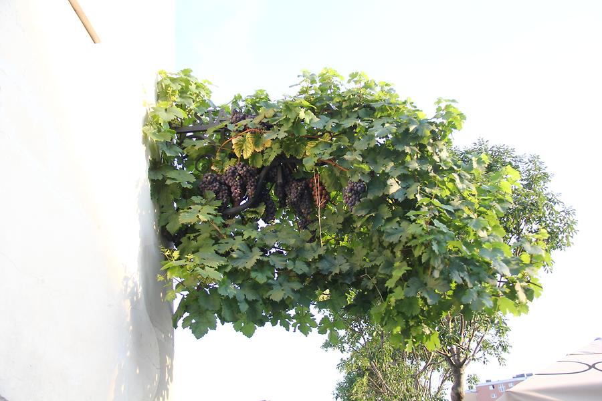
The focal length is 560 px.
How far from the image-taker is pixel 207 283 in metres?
2.30

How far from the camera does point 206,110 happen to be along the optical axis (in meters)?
2.83

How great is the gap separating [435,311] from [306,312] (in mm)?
566

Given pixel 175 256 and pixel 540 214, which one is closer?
pixel 175 256

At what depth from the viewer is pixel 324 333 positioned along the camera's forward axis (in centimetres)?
245

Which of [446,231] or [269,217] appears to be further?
[269,217]

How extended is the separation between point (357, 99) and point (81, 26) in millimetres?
1228

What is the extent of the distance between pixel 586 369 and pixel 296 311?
1517 mm

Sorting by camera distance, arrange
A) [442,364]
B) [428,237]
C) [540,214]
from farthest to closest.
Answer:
[442,364], [540,214], [428,237]

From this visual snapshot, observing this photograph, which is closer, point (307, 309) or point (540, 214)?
point (307, 309)

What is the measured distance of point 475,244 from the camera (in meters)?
2.25

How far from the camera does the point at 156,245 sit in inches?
101

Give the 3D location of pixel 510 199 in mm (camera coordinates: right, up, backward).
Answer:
(917, 4, -2428)

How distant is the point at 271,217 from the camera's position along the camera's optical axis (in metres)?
2.69

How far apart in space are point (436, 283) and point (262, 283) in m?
0.71

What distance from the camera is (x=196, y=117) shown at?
2873 mm

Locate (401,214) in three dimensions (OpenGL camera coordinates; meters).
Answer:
(0.43, -0.06, -2.38)

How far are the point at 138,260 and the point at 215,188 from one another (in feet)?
1.70

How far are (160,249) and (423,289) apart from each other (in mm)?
1208

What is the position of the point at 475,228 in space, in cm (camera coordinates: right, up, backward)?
(70, -11, -222)

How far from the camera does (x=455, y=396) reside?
7.31m

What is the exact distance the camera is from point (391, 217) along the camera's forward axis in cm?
239

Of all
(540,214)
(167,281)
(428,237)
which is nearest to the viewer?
(428,237)
